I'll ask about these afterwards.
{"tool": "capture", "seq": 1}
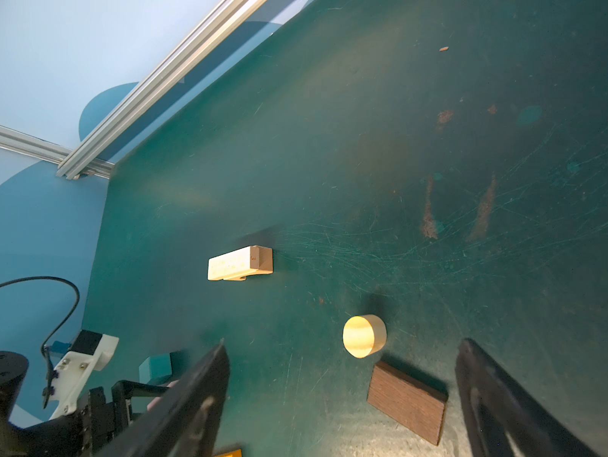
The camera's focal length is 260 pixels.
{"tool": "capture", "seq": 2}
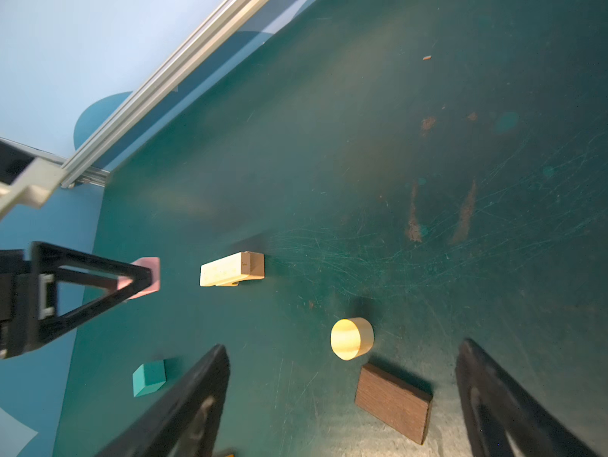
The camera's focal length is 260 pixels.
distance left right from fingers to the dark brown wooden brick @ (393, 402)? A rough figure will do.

Right: 5 cm

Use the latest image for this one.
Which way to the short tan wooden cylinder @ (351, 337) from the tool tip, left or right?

Right

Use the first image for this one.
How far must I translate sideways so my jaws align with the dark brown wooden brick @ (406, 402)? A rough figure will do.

Right: 6 cm

